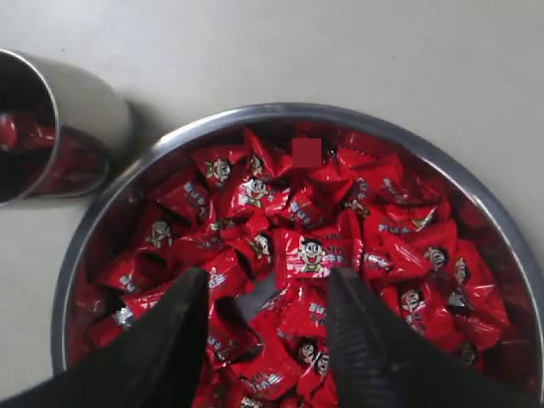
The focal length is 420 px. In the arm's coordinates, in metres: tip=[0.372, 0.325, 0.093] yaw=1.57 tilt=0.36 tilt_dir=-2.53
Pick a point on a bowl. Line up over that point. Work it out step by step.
Bowl: at (501, 230)
Where the gripper would land: (301, 244)
Gap right in the image ≈ 0.085 m
Gap up in the image ≈ 0.010 m
Image right, in the arm's axes = (cos(yaw), sin(yaw)) = (cos(1.57), sin(1.57)) = (0.001, 1.000)
Image up, in the arm's axes = (-sin(yaw), cos(yaw)) = (-1.000, 0.001)
Move = gap right × image right + gap up × image up = 0.085 × (0.001, 1.000) + 0.010 × (-1.000, 0.001) = (-0.010, 0.085) m
Goal = tip + move = (0.372, 0.325) + (-0.010, 0.085) = (0.362, 0.410) m
Length of the move = √((-0.010)² + 0.085²) = 0.086 m
Lined up before moving (within 0.02 m)? 0.086 ≥ 0.02, so no
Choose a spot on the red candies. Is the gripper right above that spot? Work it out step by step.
Red candies: at (310, 250)
Where the gripper would land: (301, 244)
Gap right in the image ≈ 0.004 m
Gap up in the image ≈ -0.003 m
Image right, in the arm's axes = (cos(yaw), sin(yaw)) = (cos(1.57), sin(1.57)) = (0.001, 1.000)
Image up, in the arm's axes = (-sin(yaw), cos(yaw)) = (-1.000, 0.001)
Move = gap right × image right + gap up × image up = 0.004 × (0.001, 1.000) + (-0.003) × (-1.000, 0.001) = (0.003, 0.004) m
Goal = tip + move = (0.372, 0.325) + (0.003, 0.004) = (0.375, 0.329) m
Length of the move = √(0.003² + 0.004²) = 0.005 m
Lined up (within 0.02 m)? 0.005 < 0.02, so yes
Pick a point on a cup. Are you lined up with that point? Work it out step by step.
Cup: at (82, 111)
Where the gripper would land: (301, 244)
Gap right in the image ≈ -0.091 m
Gap up in the image ≈ 0.057 m
Image right, in the arm's axes = (cos(yaw), sin(yaw)) = (cos(1.57), sin(1.57)) = (0.001, 1.000)
Image up, in the arm's axes = (-sin(yaw), cos(yaw)) = (-1.000, 0.001)
Move = gap right × image right + gap up × image up = -0.091 × (0.001, 1.000) + 0.057 × (-1.000, 0.001) = (-0.057, -0.091) m
Goal = tip + move = (0.372, 0.325) + (-0.057, -0.091) = (0.315, 0.234) m
Length of the move = √((-0.057)² + (-0.091)²) = 0.107 m
Lined up (within 0.02 m)? 0.107 ≥ 0.02, so no
